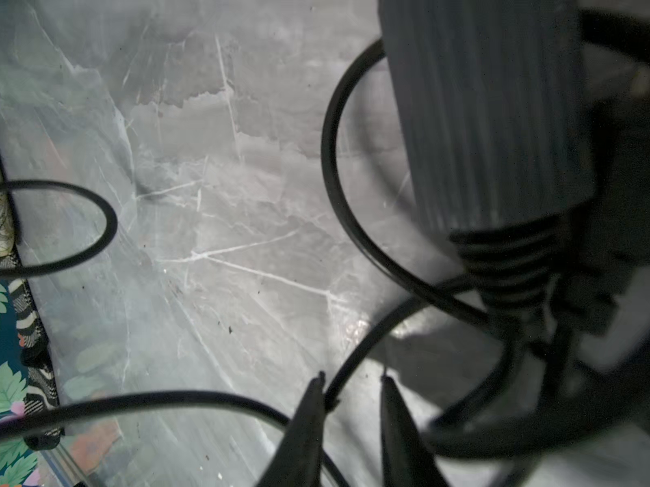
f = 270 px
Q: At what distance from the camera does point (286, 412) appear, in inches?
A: 5.5 inches or so.
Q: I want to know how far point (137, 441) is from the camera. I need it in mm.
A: Depth: 258 millimetres.
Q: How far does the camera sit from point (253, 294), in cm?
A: It's about 13.6 centimetres away.
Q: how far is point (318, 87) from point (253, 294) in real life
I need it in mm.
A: They're about 90 millimetres apart.
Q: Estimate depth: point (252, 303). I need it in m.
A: 0.137 metres or so.
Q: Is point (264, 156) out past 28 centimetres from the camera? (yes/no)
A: No.
